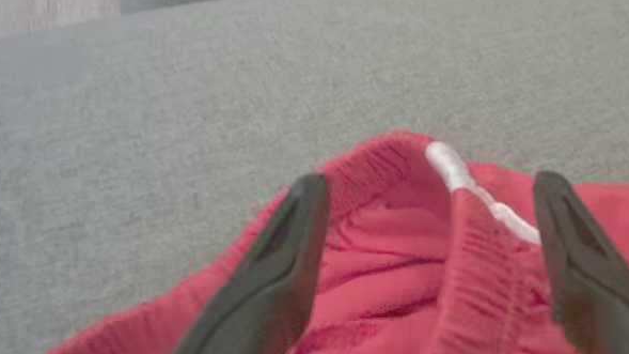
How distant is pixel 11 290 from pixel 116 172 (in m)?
0.046

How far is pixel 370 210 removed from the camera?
152 millimetres

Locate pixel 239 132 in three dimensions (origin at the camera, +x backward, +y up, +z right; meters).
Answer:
(-0.201, 0.017, -0.026)

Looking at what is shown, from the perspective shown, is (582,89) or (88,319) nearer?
(88,319)

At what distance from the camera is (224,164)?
19.1 centimetres

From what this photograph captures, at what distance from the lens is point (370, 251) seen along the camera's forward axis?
0.147 metres

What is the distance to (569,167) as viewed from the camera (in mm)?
177

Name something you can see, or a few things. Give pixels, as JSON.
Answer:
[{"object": "waistband", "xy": [470, 294]}]

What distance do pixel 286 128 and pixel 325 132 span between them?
0.56 inches

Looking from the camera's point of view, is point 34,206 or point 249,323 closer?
point 249,323

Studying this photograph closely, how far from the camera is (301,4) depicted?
0.842 feet

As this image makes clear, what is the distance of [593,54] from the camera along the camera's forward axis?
216 millimetres

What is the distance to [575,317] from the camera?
0.077 m

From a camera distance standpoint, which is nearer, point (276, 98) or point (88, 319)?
point (88, 319)

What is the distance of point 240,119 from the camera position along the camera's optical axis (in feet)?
0.672

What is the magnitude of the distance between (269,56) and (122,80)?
0.058 m

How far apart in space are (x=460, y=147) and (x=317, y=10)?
0.360 feet

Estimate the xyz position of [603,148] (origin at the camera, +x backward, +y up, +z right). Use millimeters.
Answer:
(-181, 10, 109)
